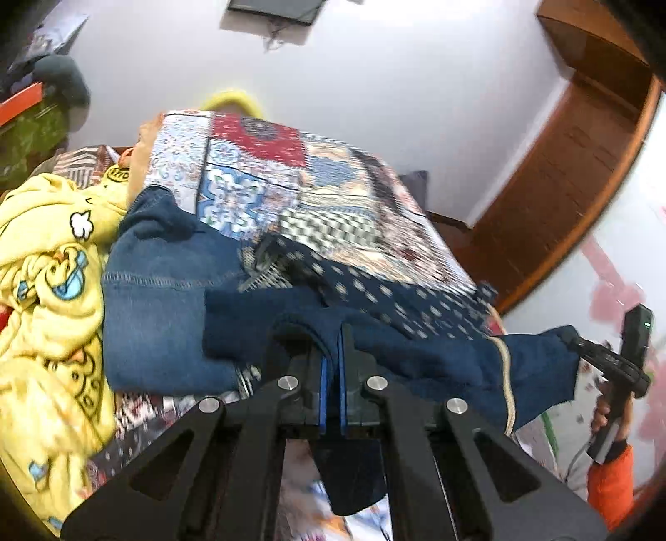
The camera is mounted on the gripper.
* **the spot at pixel (x=436, y=301) depth (from camera):** 355 millimeters
* **viewer distance to the spot at pixel (x=419, y=131):** 1364 millimeters
* **the spot at pixel (x=372, y=178) or the spot at pixel (x=190, y=313) nearer camera:** The spot at pixel (x=190, y=313)
